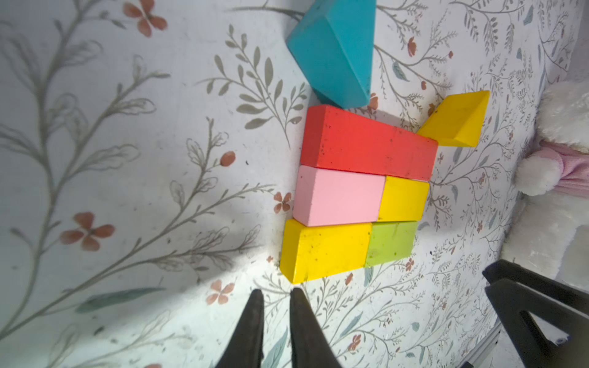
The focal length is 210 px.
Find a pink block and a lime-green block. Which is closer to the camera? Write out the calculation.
Pink block: pixel (336, 197), depth ≈ 11.5 cm
Lime-green block: pixel (393, 235), depth ≈ 15.0 cm
Depths: 11.5 < 15.0
Closer to the camera: pink block
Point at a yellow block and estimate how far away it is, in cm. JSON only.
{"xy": [452, 125], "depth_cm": 14.8}
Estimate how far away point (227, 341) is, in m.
0.116
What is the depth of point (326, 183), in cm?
11.0
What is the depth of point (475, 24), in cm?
18.2
